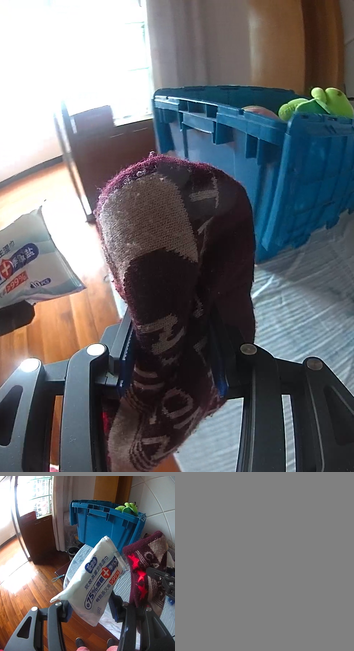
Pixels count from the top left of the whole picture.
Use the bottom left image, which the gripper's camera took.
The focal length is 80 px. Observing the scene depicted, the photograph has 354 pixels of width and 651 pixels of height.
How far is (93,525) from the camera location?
43.5 cm

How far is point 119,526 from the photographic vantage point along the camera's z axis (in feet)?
1.112

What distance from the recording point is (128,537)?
0.351m

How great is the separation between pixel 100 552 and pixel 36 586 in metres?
1.338

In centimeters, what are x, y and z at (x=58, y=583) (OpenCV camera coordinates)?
(-44.4, 29.5, 117.6)

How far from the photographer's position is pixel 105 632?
698mm

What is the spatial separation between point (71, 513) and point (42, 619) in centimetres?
55.1

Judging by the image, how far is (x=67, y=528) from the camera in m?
1.307

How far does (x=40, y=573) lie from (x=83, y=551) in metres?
1.111

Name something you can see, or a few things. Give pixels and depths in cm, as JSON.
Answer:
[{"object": "green plush toy", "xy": [129, 507], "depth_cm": 41.6}, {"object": "dark cabinet", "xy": [39, 536], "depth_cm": 123.8}, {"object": "blue crate", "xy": [108, 525], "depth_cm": 37.9}]

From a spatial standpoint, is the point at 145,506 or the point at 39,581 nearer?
the point at 145,506

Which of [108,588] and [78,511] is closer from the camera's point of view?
[108,588]

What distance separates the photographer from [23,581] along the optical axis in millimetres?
1110

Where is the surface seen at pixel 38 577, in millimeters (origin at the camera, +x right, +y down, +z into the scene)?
(-829, 226, 1213)

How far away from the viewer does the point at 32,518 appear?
3.211ft

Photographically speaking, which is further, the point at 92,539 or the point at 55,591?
the point at 55,591

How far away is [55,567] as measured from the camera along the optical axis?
4.538 ft

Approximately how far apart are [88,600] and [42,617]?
5.2 cm
